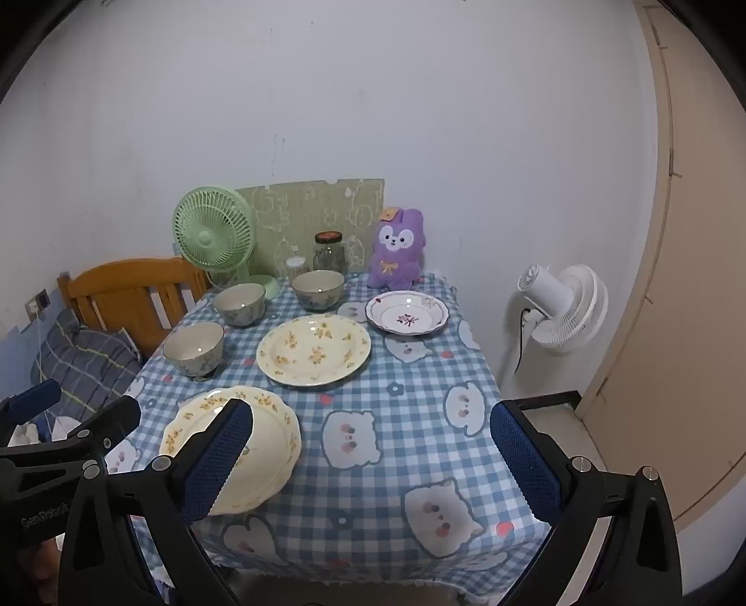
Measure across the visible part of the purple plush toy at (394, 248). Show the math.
True size ≈ 12.2 cm
Endpoints: (373, 245), (421, 252)
Size in pixels = √((421 − 373)² + (252 − 245)²) = 49 px
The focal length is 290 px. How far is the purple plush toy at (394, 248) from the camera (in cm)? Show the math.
Distance = focal length × true size ÷ size in pixels = 290 × 12.2 ÷ 49 = 72.2 cm
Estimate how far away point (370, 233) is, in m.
0.775
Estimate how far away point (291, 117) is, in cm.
58.7
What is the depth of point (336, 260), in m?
0.724
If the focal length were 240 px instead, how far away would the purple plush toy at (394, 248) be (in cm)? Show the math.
Distance = focal length × true size ÷ size in pixels = 240 × 12.2 ÷ 49 = 59.8 cm
